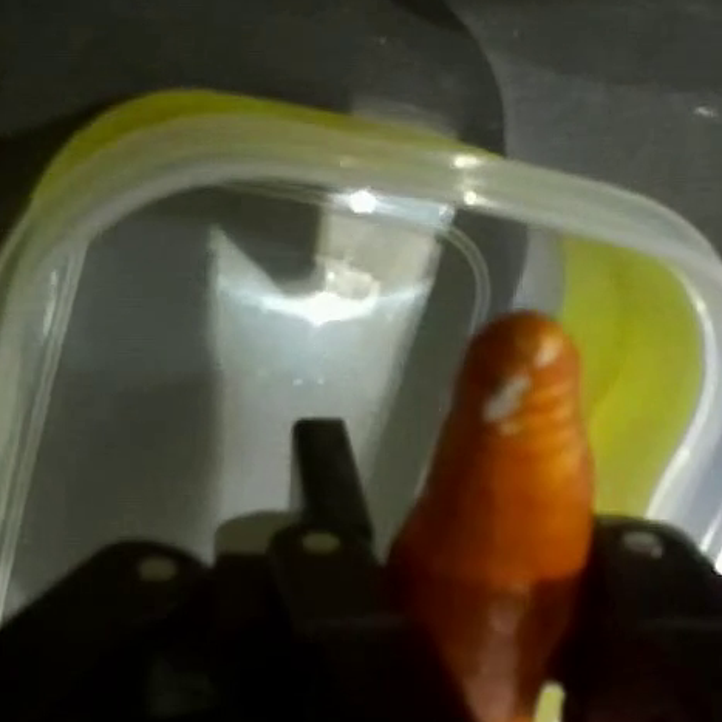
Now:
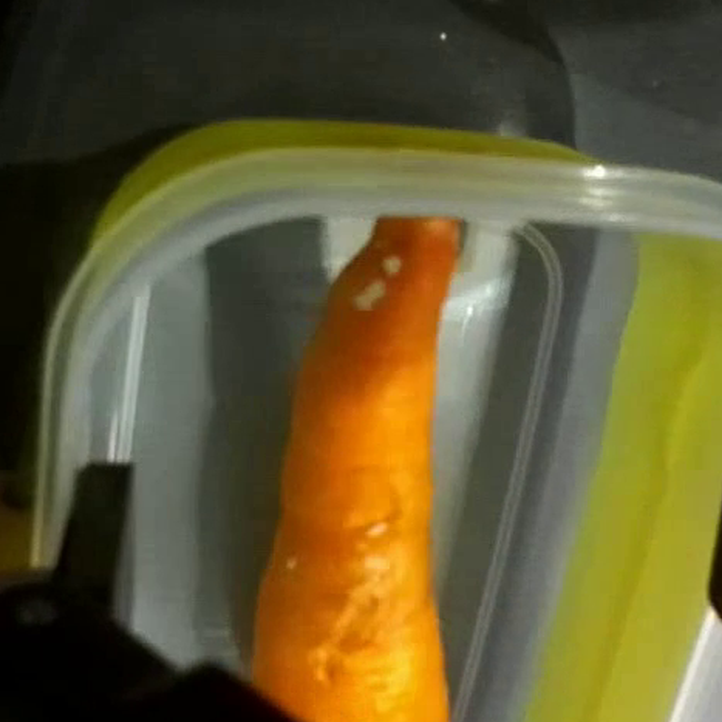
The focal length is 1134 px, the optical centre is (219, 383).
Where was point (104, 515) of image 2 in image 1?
on the gripper
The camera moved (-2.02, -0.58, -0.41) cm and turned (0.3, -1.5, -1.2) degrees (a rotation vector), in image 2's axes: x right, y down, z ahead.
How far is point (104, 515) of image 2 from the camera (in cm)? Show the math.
Same point in image 1: it moves with the camera, so can't triangulate
Estimated depth ≈ 13.9 cm
